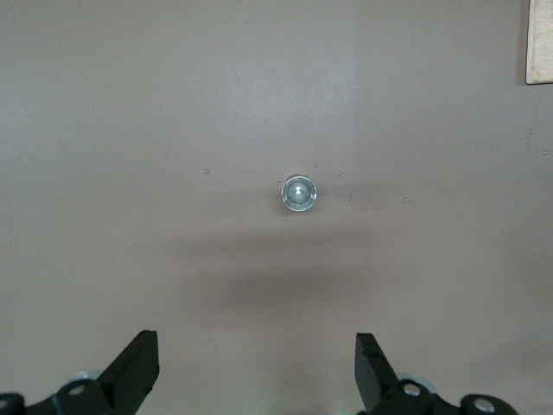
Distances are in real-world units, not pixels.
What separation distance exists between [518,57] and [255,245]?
20.90 inches

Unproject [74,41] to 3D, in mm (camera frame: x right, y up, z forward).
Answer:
(-327, 270, 530)

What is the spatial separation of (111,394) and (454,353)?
689 mm

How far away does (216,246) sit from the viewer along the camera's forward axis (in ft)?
1.954

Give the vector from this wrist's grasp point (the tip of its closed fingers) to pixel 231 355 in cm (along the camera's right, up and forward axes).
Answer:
(-8.2, -21.4, 47.3)

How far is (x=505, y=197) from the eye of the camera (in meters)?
0.581

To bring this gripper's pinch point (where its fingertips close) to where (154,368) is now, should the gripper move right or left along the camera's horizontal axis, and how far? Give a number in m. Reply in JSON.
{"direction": "left", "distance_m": 0.047}

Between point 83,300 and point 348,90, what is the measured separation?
0.602 meters

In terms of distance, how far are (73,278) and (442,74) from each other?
731 millimetres

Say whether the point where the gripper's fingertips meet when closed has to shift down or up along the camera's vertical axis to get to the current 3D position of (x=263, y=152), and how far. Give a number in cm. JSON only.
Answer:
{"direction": "up", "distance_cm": 16.0}

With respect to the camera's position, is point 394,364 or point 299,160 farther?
point 394,364

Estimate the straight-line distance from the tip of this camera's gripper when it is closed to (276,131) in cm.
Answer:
43.9

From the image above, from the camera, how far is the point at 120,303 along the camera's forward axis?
61.6cm

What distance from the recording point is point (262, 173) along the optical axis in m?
0.571

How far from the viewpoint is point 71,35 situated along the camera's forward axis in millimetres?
529

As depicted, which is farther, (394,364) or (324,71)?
(394,364)

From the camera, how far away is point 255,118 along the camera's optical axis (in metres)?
0.553

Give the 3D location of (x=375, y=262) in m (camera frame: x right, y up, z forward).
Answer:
(0.173, -0.093, 0.604)

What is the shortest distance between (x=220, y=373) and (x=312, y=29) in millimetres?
636

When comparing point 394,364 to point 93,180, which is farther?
point 394,364

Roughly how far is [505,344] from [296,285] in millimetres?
421

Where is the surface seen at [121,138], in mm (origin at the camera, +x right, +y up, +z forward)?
(-265, 121, 559)

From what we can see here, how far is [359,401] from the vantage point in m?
0.655

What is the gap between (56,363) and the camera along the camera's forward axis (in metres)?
0.638

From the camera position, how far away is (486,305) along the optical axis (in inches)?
24.46
